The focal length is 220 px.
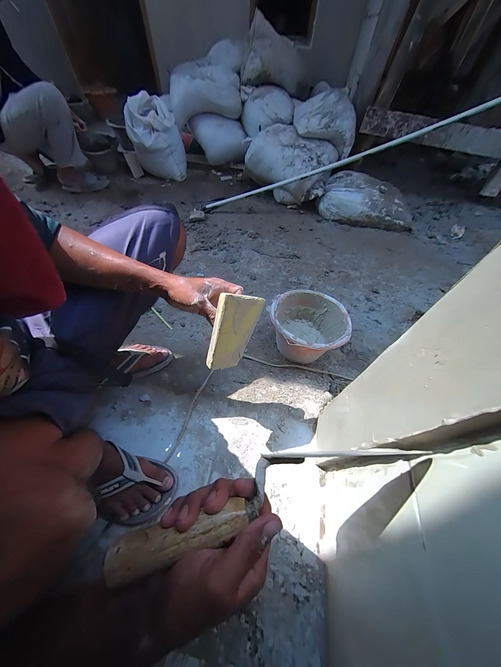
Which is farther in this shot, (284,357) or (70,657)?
(284,357)

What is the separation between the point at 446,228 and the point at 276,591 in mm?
1630

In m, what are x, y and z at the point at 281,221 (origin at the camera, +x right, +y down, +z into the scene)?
(0.172, -0.632, 1.243)

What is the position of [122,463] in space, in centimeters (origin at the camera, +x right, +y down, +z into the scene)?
(-26.4, 26.8, 45.4)

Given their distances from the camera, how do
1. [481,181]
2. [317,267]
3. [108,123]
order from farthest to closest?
[108,123]
[481,181]
[317,267]

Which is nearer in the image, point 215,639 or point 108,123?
point 215,639

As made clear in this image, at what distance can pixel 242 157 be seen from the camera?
1446 mm

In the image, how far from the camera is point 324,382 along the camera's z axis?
699mm

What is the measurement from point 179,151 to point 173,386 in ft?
5.175

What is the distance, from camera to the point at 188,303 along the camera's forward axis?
374 millimetres

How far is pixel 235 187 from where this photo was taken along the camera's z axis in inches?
60.04

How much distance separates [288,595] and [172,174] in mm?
1983

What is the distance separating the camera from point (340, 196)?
1.172 meters

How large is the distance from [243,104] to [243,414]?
1.893m

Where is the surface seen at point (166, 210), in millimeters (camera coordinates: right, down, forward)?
(-171, -249, 447)

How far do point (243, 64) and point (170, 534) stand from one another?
238.0 cm

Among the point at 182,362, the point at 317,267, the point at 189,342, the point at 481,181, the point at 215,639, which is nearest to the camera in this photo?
the point at 215,639

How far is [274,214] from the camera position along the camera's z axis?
1294 millimetres

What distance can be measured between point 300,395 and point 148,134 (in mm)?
1659

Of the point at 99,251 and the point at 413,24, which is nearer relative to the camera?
the point at 99,251

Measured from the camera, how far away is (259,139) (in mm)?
1259

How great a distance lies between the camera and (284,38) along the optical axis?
4.519 ft

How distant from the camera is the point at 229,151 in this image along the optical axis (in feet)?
4.902
